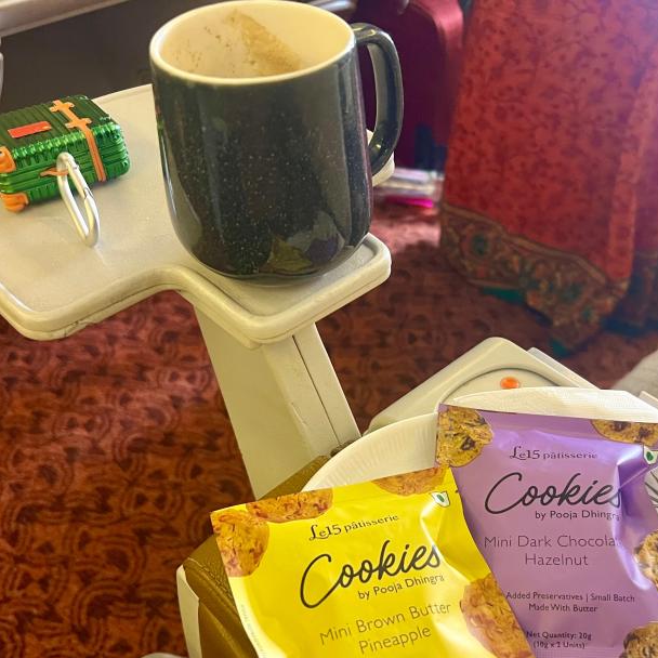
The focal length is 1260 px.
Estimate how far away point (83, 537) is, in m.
0.997
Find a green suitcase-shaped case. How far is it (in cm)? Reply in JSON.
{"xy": [40, 147], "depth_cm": 57.4}
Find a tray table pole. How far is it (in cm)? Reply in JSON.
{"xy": [278, 402], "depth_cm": 66.6}
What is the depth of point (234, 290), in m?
0.557
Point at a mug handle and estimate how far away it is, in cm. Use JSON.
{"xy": [383, 93], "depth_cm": 55.2}
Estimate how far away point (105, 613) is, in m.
0.950
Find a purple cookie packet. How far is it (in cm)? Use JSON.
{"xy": [576, 540], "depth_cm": 55.3}
